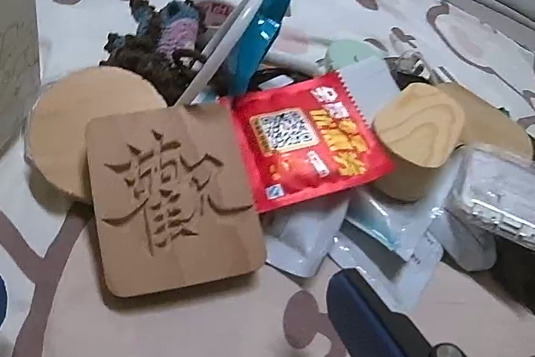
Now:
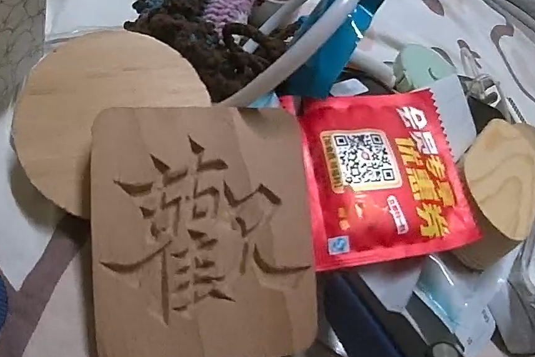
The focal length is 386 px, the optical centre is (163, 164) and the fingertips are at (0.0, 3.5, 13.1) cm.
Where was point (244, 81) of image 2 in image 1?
[185, 89]
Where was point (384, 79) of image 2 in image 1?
[308, 71]
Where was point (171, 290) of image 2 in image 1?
[153, 232]
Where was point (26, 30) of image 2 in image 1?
[27, 75]
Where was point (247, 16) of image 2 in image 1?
[193, 42]
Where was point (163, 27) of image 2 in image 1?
[127, 60]
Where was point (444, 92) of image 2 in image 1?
[361, 71]
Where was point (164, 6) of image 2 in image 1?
[126, 45]
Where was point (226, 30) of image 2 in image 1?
[175, 55]
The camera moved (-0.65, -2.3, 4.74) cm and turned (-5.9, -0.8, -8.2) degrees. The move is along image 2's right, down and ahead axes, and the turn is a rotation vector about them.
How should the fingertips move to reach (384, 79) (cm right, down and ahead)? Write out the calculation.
In image 1: (308, 71)
Lens distortion: too large to triangulate
Depth by eye ≈ 14.9 cm
Right of the camera ≈ 9.9 cm
Down from the camera ≈ -3.8 cm
Offset = (right, down, depth) - fingertips = (9.9, -3.8, 14.9) - (0.0, 3.5, 13.1) = (9.9, -7.3, 1.8) cm
If I closed now, would that point be between the fingertips? no
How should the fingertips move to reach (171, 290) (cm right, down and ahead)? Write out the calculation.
In image 1: (153, 232)
Lens distortion: small
With the camera's turn undone = (153, 232) rotated by (5.9, 0.8, 8.2) degrees = (152, 190)
Parallax in y = 190 - 290 = -100 px
Pixels from centre = 190 - 164 = 26 px
Depth = (focal length × move down - pixels from centre × move ahead) / parallax = (386 × (-2.3) - 26 × 4.74) / (-100) = (-887.8 - 123.24) / (-100) = -1011.04 / (-100) = 10.1 cm
Right of the camera = (x - centre x) × depth / focal length = (171 - 163) × 10.1 / 386 = 0.2 cm
Down from the camera = (y - centre y) × depth / focal length = (290 - 164) × 10.1 / 386 = 3.3 cm
Offset = (right, down, depth) - fingertips = (0.2, 3.3, 10.1) - (0.0, 3.5, 13.1) = (0.2, -0.2, -3.0) cm
If I closed now, would that point be between the fingertips? maybe
